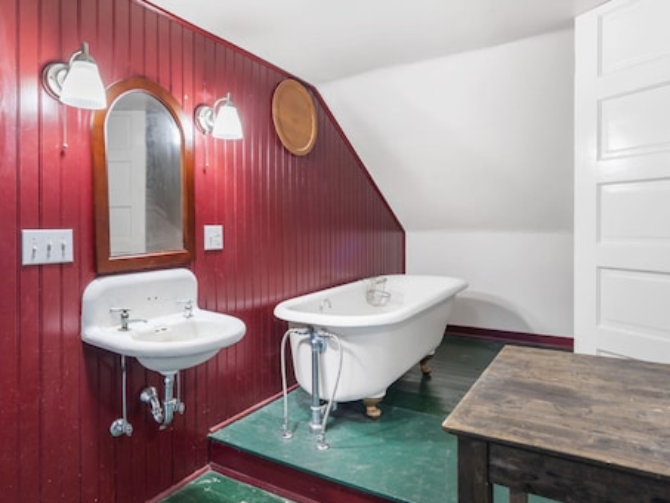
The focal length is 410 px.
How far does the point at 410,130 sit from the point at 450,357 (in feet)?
6.02

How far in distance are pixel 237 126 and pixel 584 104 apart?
1683 mm

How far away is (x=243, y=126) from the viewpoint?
2.29 m

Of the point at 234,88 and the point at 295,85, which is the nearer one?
the point at 234,88

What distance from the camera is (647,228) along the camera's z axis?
178 centimetres

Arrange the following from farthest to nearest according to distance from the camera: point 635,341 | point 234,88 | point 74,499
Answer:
point 234,88 > point 635,341 > point 74,499

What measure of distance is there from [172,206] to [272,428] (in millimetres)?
1241

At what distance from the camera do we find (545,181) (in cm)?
298

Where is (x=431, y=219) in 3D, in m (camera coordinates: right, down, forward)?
(0.92, -0.31, 3.92)

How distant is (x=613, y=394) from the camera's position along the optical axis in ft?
3.64

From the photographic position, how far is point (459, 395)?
8.64 feet

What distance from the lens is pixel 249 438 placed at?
2060mm

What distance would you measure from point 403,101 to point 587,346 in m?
1.84

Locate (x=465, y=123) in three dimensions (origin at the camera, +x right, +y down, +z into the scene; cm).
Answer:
(89, -88, 278)

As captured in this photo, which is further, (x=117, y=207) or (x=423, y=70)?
(x=423, y=70)

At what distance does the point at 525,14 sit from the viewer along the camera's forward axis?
1903 mm

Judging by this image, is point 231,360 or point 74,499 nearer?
point 74,499

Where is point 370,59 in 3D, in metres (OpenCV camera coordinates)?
(0.21, -1.16, 2.43)

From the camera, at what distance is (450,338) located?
13.0 feet

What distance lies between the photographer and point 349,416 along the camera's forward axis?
233 cm

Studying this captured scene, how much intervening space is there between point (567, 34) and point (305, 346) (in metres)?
2.13

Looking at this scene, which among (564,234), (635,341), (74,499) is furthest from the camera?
(564,234)

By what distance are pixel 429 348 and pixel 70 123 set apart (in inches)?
92.6
